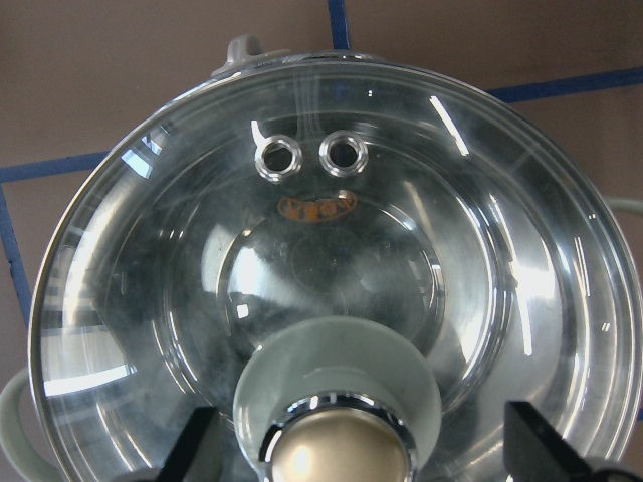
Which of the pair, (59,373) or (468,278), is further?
(468,278)

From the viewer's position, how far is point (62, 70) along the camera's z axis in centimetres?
29.2

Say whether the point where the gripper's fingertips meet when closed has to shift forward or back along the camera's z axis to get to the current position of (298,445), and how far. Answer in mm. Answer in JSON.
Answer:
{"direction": "back", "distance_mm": 32}

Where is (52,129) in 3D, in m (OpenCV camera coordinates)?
(-0.178, -0.070, 0.299)

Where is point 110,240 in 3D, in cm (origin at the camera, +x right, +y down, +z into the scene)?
(-8.5, 0.1, 18.2)

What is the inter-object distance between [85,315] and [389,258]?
0.502ft

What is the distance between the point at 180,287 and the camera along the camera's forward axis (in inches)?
9.40

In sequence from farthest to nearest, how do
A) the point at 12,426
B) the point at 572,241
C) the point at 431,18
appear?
the point at 431,18
the point at 12,426
the point at 572,241

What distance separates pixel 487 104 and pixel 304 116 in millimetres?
68

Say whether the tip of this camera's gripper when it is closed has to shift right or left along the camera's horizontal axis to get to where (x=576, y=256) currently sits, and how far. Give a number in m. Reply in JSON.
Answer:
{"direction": "right", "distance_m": 0.086}

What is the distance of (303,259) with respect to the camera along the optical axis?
26.0 centimetres

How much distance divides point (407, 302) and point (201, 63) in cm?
19.4

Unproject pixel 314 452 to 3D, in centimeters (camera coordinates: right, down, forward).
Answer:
(-0.3, 5.9, 12.7)

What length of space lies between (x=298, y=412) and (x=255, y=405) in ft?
0.073

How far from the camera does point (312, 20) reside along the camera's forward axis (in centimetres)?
28.5

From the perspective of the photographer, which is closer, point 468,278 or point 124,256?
point 124,256

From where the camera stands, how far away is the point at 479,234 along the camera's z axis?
0.228m

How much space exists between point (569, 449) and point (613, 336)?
0.087 m

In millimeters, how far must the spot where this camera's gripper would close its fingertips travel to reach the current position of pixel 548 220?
104

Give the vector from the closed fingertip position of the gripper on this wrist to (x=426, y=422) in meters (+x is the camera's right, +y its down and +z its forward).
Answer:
(0.021, -0.001, -0.011)

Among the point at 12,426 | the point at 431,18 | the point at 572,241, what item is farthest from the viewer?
the point at 431,18

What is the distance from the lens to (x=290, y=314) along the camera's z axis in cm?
26.6

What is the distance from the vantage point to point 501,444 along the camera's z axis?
0.739 feet

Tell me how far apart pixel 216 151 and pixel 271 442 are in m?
0.112

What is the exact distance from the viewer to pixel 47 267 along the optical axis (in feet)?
0.569

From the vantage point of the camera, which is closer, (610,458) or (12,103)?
(610,458)

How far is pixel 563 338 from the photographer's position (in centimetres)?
19.7
